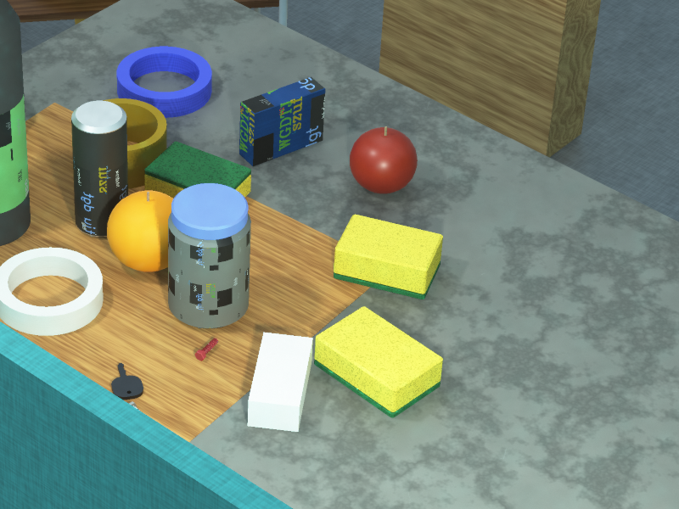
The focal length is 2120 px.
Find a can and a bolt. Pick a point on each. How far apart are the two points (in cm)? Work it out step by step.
Can: at (98, 164), depth ≈ 204.7 cm
Bolt: at (205, 349), depth ≈ 197.4 cm
Gap across the image ≈ 20.6 cm
Depth gap = 204.7 - 197.4 = 7.3 cm
Straight-line distance = sqrt(gap across the image^2 + depth gap^2) = sqrt(20.6^2 + 7.3^2) = 21.9 cm
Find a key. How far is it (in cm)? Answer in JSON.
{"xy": [126, 385], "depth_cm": 193.5}
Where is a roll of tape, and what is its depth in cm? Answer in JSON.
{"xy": [52, 315], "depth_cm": 197.6}
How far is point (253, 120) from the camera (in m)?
2.177
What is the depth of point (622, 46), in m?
3.665
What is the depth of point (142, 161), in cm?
215.8
